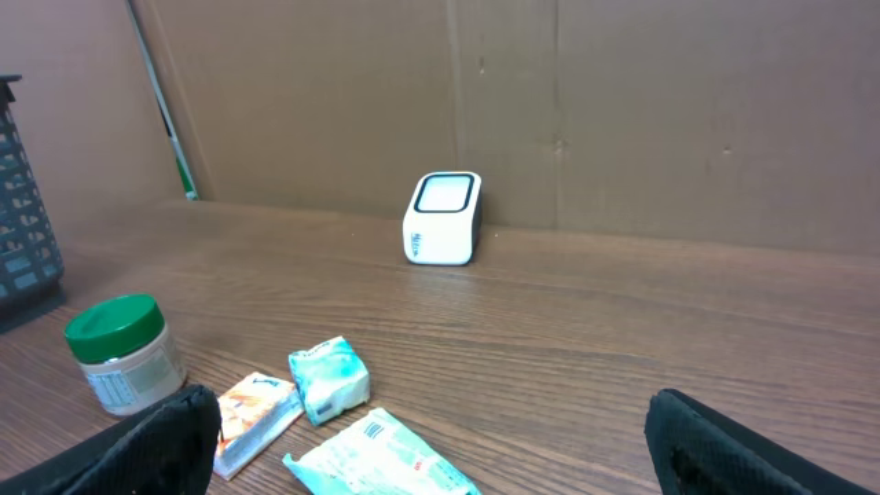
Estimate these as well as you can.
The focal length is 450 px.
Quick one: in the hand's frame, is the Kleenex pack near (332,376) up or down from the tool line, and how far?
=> Down: 16.7 centimetres.
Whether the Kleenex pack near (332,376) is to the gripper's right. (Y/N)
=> N.
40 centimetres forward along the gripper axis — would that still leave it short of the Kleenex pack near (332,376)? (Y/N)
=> N.
